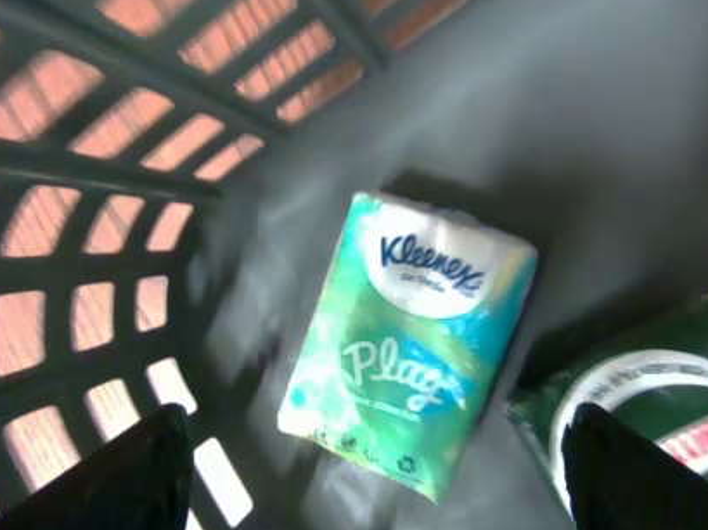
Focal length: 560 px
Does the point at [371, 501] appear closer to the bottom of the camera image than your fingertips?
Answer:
Yep.
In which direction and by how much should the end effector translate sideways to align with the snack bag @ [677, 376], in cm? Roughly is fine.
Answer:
Right: 8 cm.
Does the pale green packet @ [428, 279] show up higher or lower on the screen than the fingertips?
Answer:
Higher.
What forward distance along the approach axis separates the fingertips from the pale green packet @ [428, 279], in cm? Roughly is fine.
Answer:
Around 6 cm.
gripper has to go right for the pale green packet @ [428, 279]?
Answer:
Yep.
